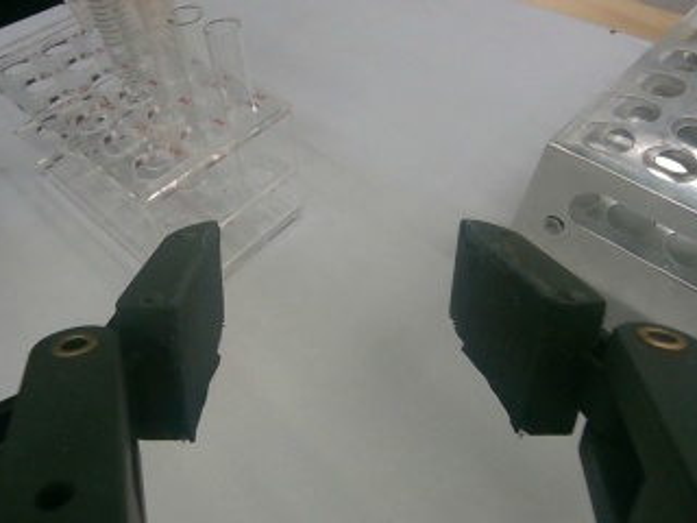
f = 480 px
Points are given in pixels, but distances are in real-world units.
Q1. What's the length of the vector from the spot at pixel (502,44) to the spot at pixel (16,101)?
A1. Straight line: 32.8 cm.

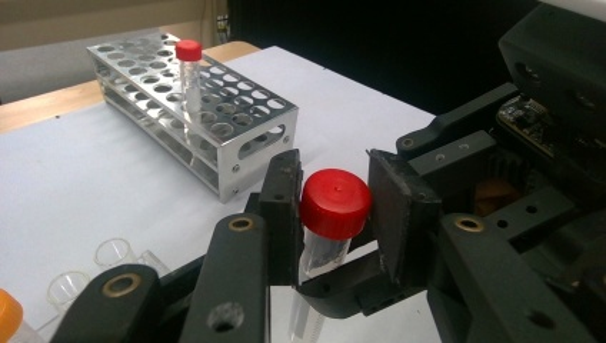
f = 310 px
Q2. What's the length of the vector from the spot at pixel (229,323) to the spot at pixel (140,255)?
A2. Straight line: 24.2 cm.

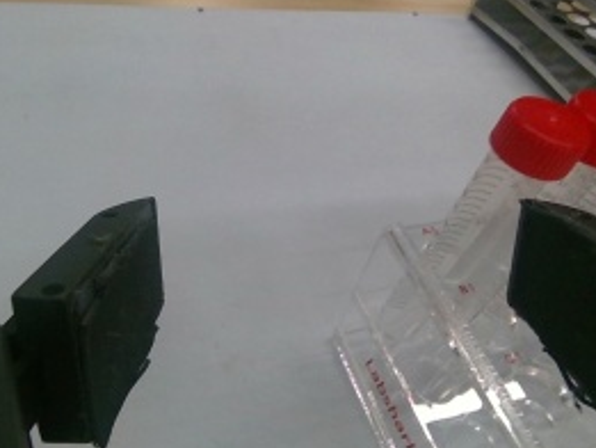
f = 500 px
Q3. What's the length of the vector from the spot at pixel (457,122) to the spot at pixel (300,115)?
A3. Straight line: 11.5 cm.

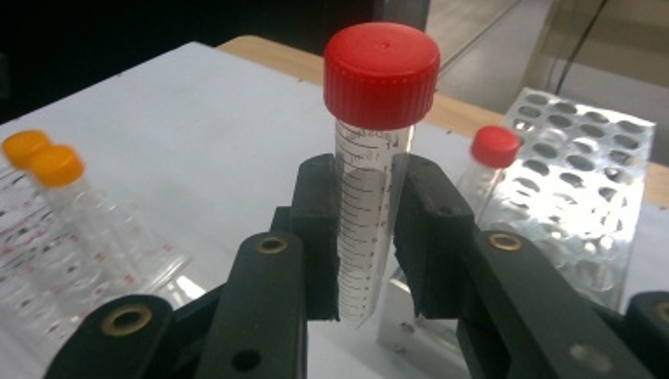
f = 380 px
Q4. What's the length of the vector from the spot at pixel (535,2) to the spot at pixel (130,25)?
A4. Straight line: 300.4 cm.

